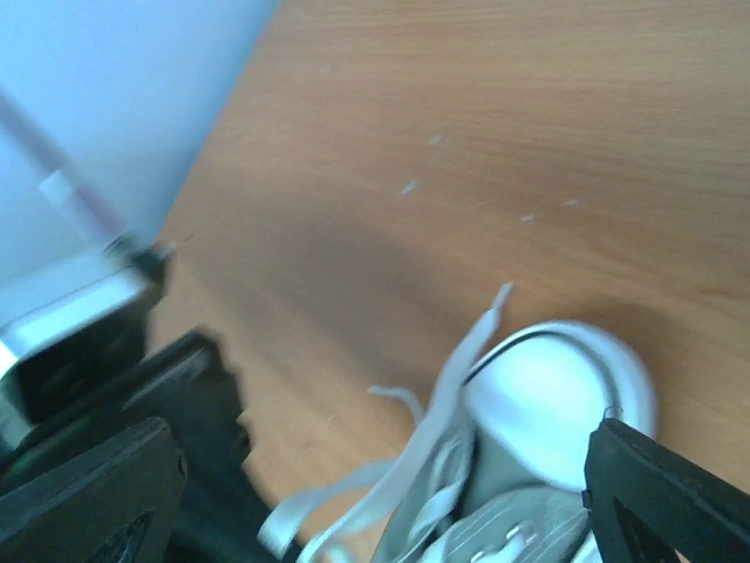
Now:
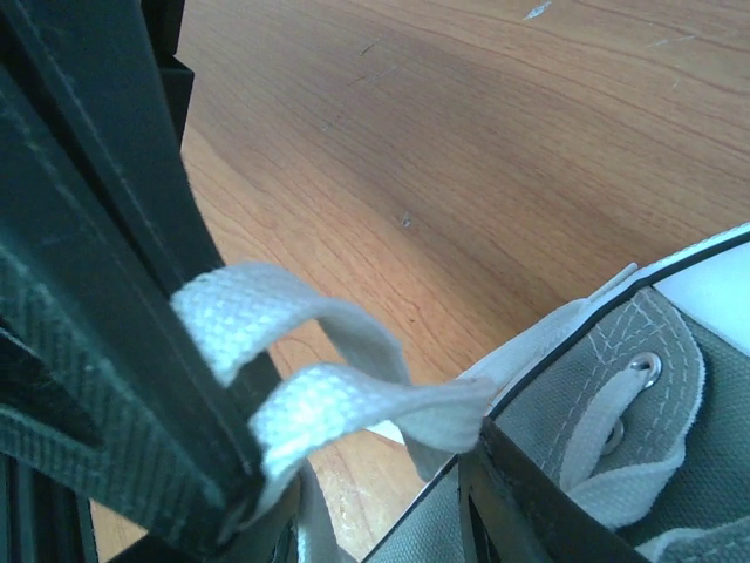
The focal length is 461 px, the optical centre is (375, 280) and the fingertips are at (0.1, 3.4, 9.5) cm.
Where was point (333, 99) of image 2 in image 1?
[302, 269]
